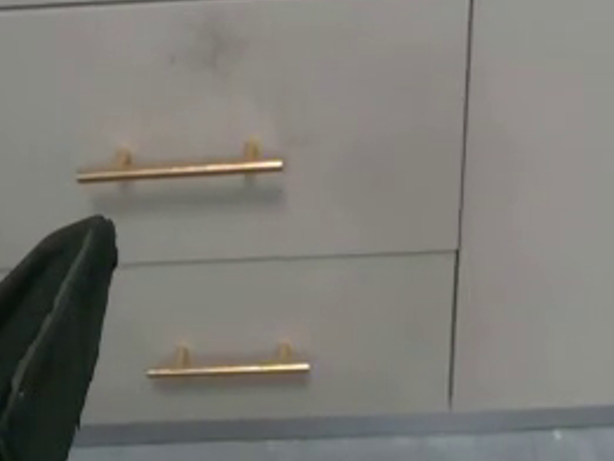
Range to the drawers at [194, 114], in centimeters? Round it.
53 centimeters
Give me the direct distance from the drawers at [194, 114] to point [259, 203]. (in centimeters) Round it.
9 centimeters
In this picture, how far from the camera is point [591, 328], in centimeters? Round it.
65 centimeters
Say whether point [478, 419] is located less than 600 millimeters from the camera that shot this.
no
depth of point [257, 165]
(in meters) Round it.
0.54 meters
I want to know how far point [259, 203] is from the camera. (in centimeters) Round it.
58 centimeters
